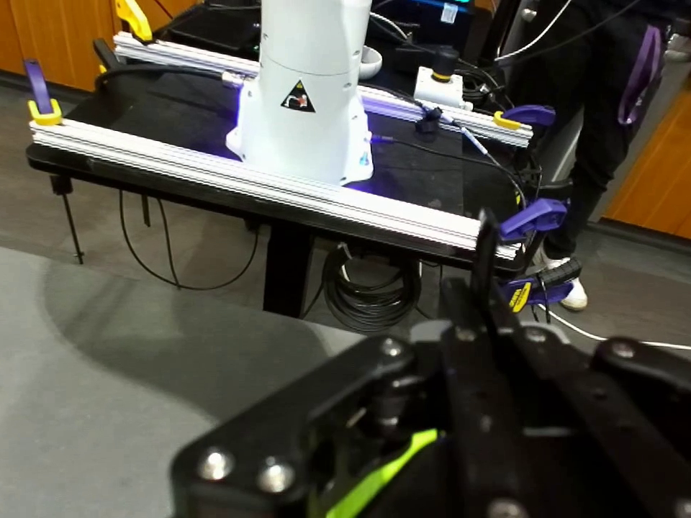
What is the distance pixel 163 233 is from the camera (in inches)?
66.78

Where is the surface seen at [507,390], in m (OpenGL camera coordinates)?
(0.030, -0.025, -0.097)

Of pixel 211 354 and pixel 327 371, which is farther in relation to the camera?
pixel 211 354

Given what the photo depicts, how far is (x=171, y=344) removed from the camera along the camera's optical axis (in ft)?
1.19

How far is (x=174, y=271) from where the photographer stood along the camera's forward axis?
1586mm

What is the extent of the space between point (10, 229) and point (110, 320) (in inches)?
62.10

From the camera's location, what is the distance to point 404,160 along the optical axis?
2.350 ft

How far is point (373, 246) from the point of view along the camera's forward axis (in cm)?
63.8

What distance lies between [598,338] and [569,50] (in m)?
0.99

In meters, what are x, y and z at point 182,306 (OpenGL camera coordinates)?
(-0.116, -0.034, -0.386)

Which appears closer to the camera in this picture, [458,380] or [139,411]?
[458,380]

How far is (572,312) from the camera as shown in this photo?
1915mm

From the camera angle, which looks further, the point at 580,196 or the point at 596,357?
the point at 580,196

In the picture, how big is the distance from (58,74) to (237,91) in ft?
5.79

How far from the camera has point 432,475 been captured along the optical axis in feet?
0.28

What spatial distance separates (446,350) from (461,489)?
0.160ft

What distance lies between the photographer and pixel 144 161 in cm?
60.9

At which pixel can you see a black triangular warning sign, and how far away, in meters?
(297,98), 0.564 meters
